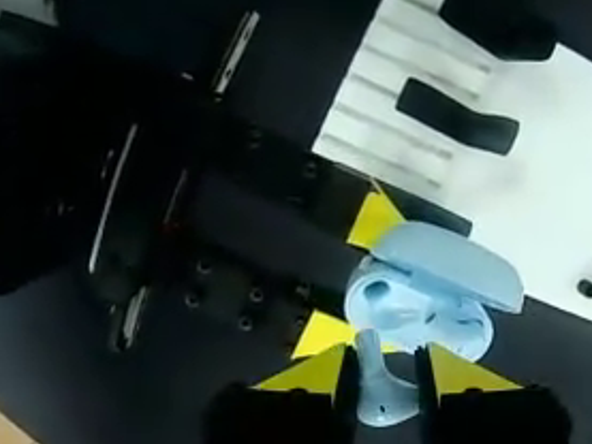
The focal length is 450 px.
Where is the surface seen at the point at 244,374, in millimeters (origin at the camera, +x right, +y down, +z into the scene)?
(-39, 105, 301)

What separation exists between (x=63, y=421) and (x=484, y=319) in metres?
0.378

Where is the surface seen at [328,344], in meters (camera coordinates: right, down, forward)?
(0.010, 0.041, 0.148)

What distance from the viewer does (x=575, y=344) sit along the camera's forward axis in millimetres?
262

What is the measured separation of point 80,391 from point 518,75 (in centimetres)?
40.5

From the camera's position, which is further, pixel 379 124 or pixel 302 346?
pixel 379 124

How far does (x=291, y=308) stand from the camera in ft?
0.484

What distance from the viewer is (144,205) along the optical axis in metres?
0.146

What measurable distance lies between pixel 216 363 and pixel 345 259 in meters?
0.119

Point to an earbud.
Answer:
(379, 376)

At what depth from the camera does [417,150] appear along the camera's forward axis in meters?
0.257

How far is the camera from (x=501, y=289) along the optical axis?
0.386 ft

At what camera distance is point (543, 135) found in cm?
24.3

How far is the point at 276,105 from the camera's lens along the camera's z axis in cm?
27.4

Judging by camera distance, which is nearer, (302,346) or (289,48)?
(302,346)

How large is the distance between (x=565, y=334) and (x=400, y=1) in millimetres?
247

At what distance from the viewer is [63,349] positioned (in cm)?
32.7
